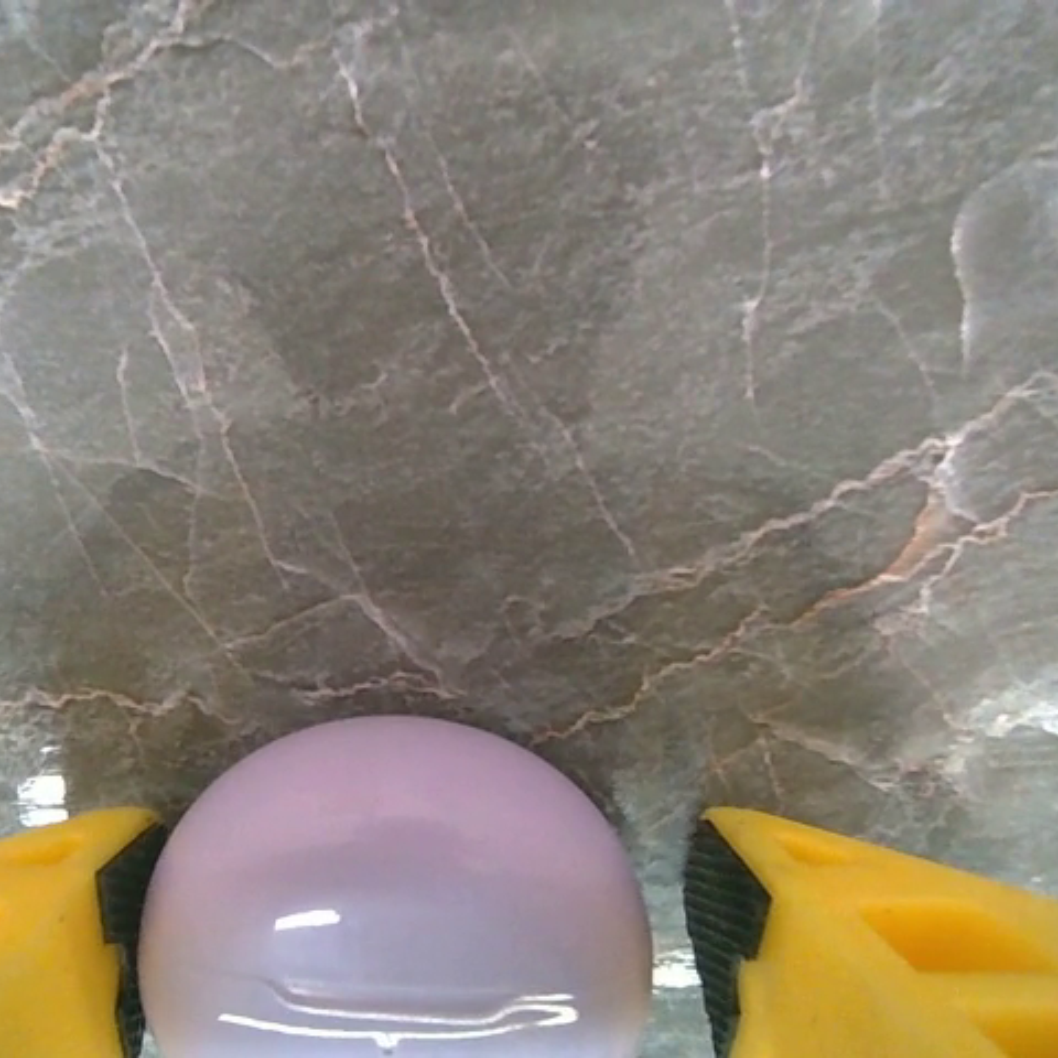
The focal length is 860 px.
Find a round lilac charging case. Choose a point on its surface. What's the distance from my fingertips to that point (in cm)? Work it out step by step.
Where the fingertips would meet: at (426, 845), depth ≈ 9.3 cm
Round lilac charging case: at (393, 887), depth ≈ 7.4 cm
Ahead = object depth − fingertip depth = 7.4 − 9.3 = -1.9 cm
Right of the fingertips ≈ -0.3 cm
Down from the fingertips ≈ -0.4 cm
Distance = √(ahead² + right² + down²) = √((-1.9)² + (-0.3)² + (-0.4)²) = 2.0 cm
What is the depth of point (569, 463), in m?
0.079
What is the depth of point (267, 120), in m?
0.070
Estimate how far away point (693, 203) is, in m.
0.071
